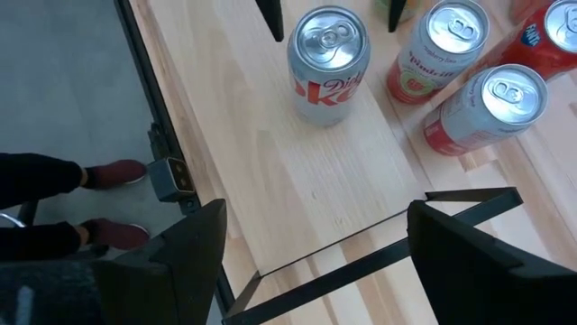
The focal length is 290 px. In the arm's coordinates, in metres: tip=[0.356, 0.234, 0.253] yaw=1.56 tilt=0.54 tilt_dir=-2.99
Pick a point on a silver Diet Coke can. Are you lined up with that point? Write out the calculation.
Silver Diet Coke can: pixel (329, 62)
Where the gripper would land: (321, 214)
Offset right in the picture ~ 0.008 m
Offset up in the picture ~ 0.112 m
Picture right, in the arm's axes = (cos(yaw), sin(yaw)) = (cos(1.56), sin(1.56)) = (0.011, 1.000)
Picture up, in the arm's axes = (-sin(yaw), cos(yaw)) = (-1.000, 0.011)
Move = offset right * picture right + offset up * picture up = 0.008 * (0.011, 1.000) + 0.112 * (-1.000, 0.011) = (-0.112, 0.009) m
Target = tip + move = (0.356, 0.234) + (-0.112, 0.009) = (0.244, 0.243) m
Distance to move = sqrt((-0.112)**2 + 0.009**2) = 0.112 m
Lined up (within 0.02 m)? 0.112 >= 0.02, so no
